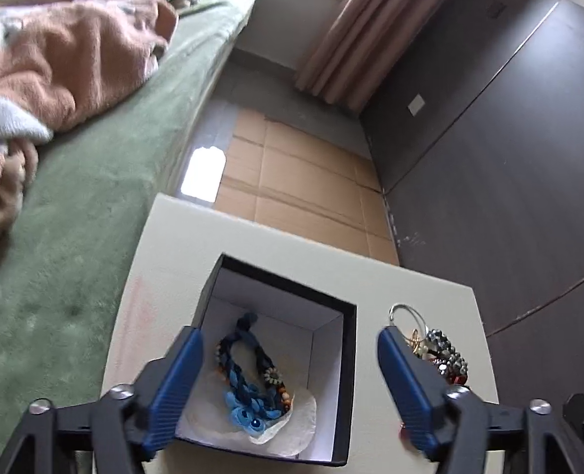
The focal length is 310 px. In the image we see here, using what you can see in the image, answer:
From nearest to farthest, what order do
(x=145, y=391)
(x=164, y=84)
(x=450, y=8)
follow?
1. (x=145, y=391)
2. (x=164, y=84)
3. (x=450, y=8)

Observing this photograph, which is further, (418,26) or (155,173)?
(418,26)

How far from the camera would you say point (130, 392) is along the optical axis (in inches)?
2.63

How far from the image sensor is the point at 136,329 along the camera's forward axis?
185 mm

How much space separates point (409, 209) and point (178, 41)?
0.95m

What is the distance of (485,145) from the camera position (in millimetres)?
813

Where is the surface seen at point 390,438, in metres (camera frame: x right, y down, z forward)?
(0.089, 0.177, 0.219)

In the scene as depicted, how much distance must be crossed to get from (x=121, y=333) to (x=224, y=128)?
103.3 centimetres

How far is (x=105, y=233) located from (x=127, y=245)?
0.02 m

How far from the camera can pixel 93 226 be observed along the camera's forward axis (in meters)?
0.21

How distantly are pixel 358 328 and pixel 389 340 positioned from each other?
190mm

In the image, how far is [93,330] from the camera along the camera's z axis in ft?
0.57

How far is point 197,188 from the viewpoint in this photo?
86.6cm

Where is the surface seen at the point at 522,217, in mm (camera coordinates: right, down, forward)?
(609, -58, 644)

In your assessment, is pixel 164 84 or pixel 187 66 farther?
pixel 187 66

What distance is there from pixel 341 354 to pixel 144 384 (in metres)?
0.15

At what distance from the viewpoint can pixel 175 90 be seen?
37.2 centimetres

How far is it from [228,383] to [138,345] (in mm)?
66

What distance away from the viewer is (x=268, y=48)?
1.41 meters

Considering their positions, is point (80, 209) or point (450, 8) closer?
point (80, 209)

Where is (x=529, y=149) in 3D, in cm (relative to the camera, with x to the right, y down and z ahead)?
(66.8, -25.4, 65.1)

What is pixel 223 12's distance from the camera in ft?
2.23

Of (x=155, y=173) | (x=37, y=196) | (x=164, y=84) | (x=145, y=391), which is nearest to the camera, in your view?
(x=145, y=391)
